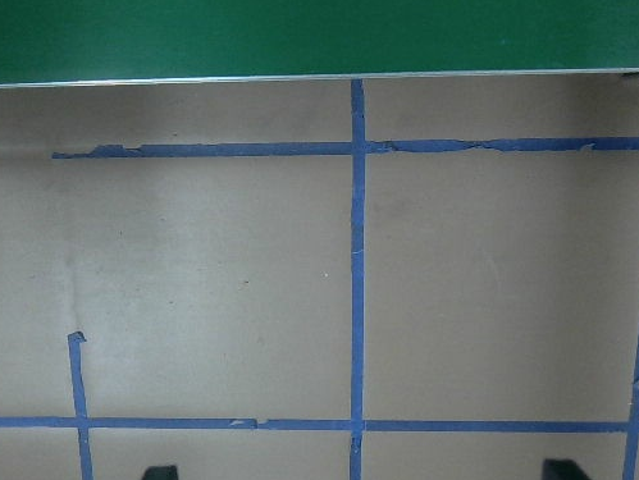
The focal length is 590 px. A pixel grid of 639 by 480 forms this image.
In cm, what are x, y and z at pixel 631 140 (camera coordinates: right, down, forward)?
(24.3, -7.8, 46.5)

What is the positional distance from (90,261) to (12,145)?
0.11 m

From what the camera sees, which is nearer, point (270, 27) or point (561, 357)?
point (270, 27)

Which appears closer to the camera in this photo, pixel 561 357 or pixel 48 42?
pixel 48 42

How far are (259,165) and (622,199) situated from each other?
11.46 inches

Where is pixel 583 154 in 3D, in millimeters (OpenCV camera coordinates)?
(207, -67, 468)

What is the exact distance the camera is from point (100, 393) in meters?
0.52

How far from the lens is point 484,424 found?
512mm

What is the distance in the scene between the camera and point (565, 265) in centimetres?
48.4

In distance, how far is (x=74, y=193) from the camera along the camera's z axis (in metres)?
0.49

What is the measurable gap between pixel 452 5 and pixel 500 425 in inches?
13.54

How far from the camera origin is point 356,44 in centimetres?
38.7

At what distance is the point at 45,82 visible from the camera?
396mm

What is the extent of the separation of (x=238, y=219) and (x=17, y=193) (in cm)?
18.6

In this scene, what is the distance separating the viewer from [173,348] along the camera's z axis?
1.674ft

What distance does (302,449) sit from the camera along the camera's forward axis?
0.52m

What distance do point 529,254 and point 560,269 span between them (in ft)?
0.09

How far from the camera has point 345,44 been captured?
1.270 feet

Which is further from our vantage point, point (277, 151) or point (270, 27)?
point (277, 151)

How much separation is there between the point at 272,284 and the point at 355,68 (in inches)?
7.66

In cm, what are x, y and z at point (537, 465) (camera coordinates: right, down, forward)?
(19.2, 19.9, 51.6)
